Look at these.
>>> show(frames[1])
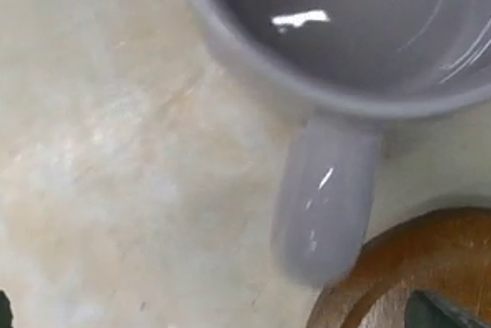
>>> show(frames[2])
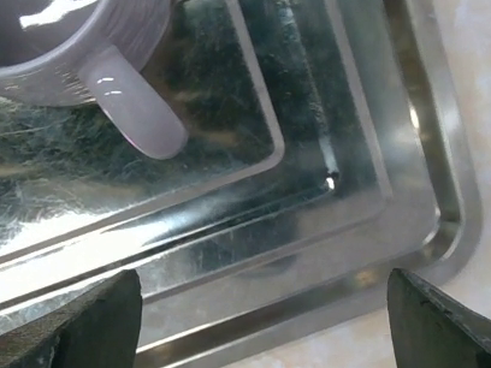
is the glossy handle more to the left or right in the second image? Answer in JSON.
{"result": "left"}

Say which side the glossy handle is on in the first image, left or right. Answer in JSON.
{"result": "right"}

